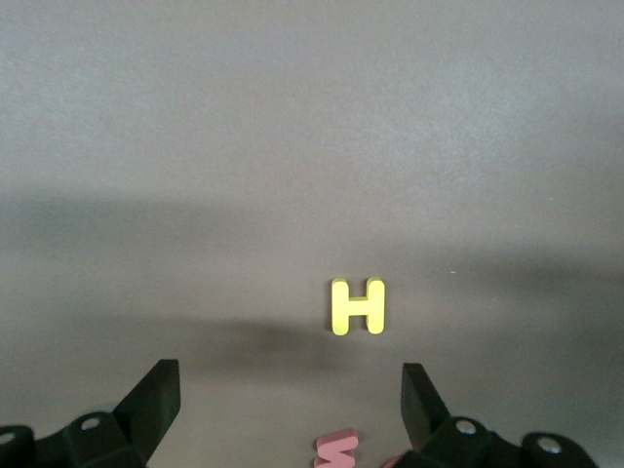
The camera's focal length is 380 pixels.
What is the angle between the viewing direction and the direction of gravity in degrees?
9°
